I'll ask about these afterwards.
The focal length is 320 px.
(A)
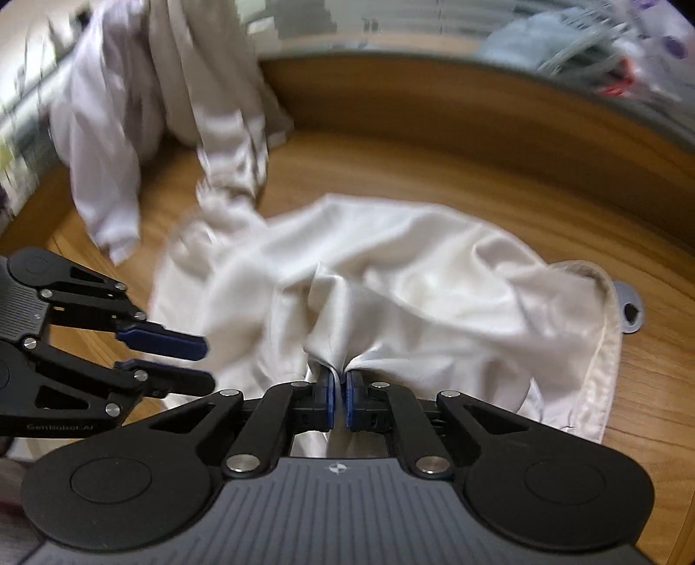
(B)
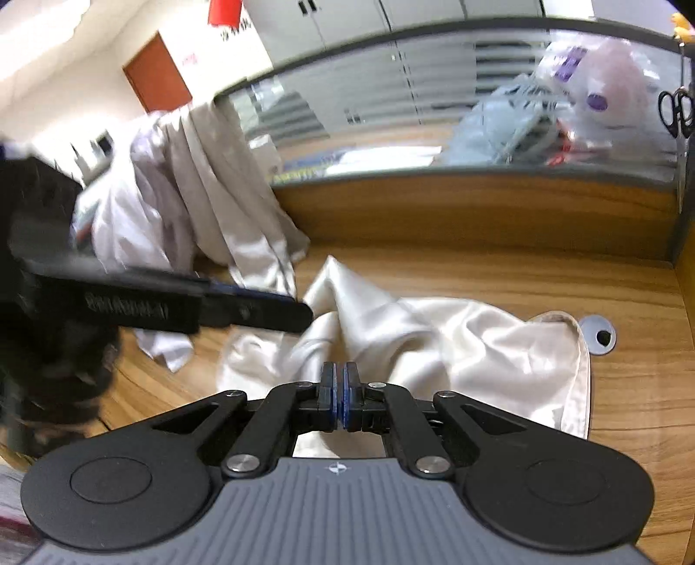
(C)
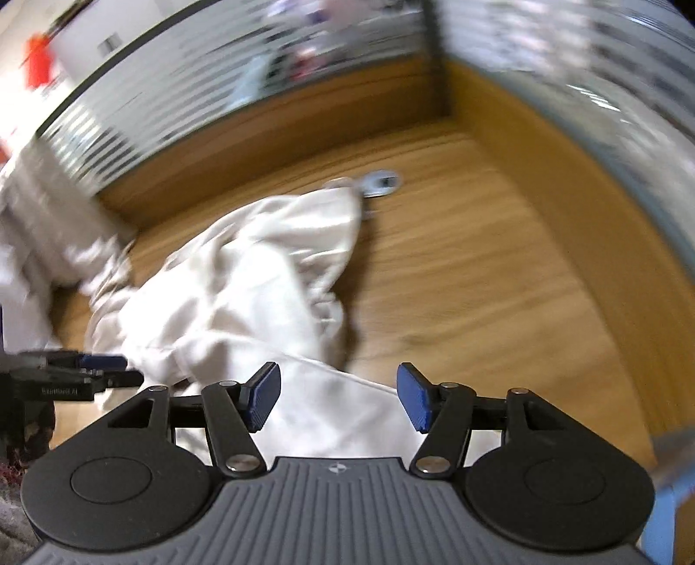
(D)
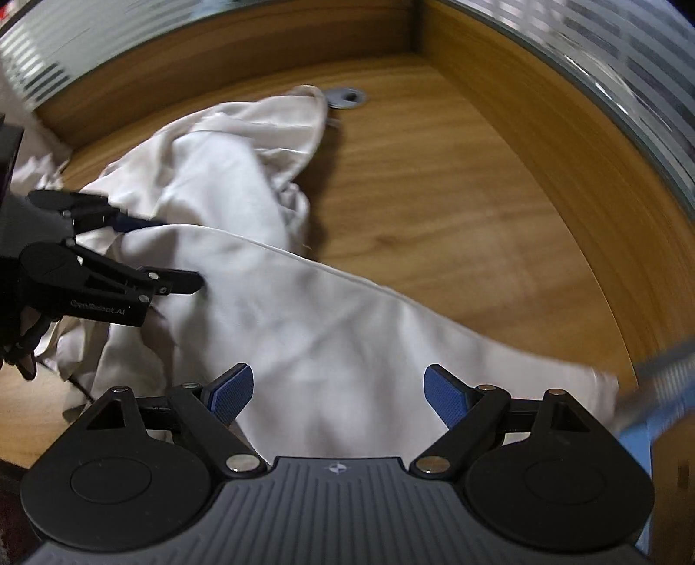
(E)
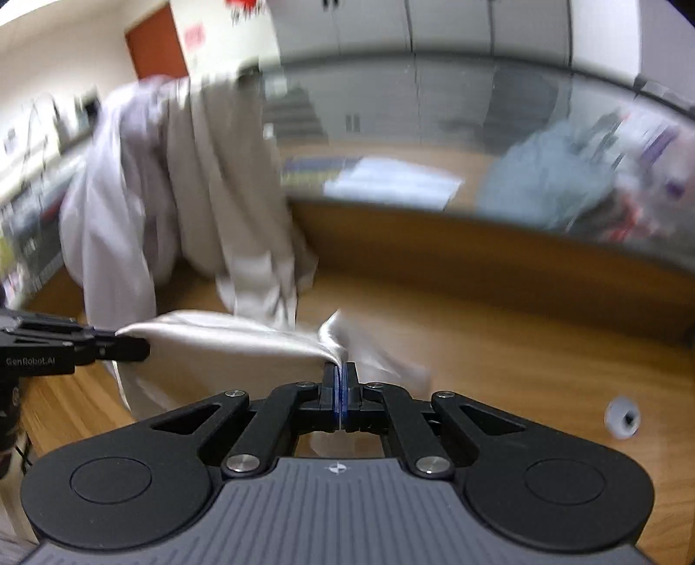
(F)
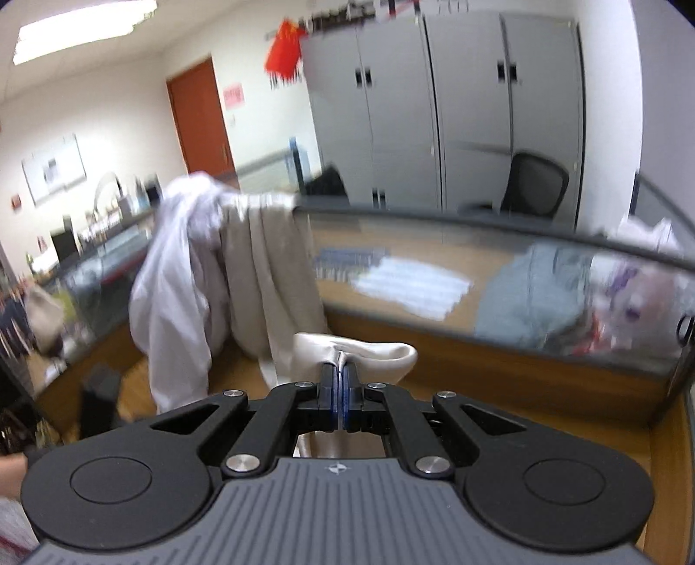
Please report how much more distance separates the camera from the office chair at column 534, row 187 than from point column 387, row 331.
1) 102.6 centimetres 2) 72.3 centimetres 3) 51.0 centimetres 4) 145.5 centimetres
2
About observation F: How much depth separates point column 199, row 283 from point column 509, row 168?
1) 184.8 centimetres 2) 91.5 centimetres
2
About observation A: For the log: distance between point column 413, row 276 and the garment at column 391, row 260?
2.2 centimetres
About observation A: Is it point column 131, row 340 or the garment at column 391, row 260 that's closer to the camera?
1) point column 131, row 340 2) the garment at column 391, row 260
1
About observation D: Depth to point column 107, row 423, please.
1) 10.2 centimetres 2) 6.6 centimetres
2
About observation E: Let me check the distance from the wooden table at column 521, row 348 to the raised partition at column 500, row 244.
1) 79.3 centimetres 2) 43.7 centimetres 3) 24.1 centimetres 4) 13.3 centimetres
4
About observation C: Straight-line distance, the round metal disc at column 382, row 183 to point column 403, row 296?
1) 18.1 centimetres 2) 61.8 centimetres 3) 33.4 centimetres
1
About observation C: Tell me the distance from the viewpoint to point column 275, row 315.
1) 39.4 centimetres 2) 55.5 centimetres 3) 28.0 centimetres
3
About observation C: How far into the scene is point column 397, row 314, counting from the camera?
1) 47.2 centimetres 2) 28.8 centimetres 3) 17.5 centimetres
2
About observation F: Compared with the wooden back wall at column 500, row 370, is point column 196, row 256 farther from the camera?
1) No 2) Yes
2
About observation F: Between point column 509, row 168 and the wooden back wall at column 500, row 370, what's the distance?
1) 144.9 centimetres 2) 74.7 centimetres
1
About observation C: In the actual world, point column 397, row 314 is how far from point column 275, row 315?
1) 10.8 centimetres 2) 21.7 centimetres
1
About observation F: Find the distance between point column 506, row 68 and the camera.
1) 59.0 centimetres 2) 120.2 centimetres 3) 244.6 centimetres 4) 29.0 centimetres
2
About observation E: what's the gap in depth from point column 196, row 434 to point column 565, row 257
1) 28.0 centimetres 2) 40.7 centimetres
1
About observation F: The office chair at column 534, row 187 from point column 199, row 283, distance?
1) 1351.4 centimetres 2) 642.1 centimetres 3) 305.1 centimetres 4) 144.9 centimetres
4
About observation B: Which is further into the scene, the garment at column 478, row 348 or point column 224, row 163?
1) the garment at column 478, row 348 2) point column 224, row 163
2
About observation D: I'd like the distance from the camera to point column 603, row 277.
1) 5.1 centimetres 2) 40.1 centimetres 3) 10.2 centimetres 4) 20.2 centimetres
4
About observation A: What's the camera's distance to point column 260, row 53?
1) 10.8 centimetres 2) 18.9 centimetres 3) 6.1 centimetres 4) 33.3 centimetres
4
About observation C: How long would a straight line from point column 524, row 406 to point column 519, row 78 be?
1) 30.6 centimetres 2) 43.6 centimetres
1
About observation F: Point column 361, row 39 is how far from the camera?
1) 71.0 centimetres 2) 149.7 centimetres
2
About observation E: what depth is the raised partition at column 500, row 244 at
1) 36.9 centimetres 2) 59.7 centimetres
1
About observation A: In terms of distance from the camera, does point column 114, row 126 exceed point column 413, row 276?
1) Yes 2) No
1
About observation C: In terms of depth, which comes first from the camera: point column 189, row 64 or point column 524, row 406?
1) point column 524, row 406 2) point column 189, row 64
1
